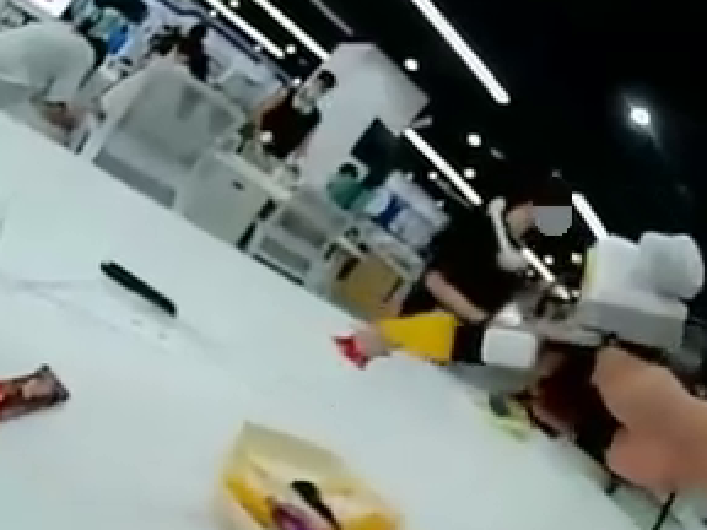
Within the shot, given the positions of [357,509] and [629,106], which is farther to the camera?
[629,106]

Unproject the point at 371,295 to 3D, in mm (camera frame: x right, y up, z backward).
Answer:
(163, -272, -4628)

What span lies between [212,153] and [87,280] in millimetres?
1542

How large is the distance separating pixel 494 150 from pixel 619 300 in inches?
205.62

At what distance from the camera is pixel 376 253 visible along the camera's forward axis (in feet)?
15.35

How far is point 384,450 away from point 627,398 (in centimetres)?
49.8

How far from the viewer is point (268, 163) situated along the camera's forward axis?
4.08 metres

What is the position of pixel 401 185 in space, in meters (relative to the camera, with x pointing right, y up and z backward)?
(0.471, 0.831, -5.369)

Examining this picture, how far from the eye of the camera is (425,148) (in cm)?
537.1

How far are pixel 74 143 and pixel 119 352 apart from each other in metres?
1.75

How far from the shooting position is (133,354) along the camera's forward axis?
499mm

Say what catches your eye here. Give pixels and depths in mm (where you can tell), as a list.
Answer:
- red snack packet [13, 398]
- container [312, 518]: 406 mm

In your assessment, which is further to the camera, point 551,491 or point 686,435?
point 551,491

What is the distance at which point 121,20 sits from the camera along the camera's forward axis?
5.09 metres

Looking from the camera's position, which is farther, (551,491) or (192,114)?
(192,114)

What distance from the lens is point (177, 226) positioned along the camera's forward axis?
103.8 cm

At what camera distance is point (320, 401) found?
28.55 inches

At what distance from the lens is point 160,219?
1.01m
